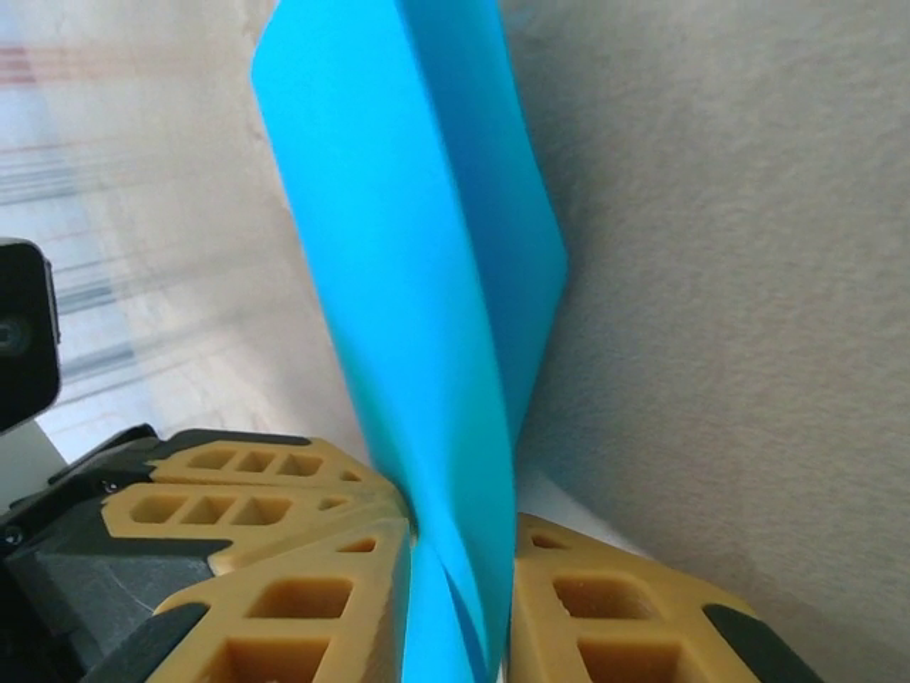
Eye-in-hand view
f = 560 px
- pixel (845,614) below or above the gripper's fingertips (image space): below
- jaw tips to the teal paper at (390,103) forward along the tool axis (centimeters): 0.9
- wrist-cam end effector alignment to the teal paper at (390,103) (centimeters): 0.9 to the left, then 6.7 up
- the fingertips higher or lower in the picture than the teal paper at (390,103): lower
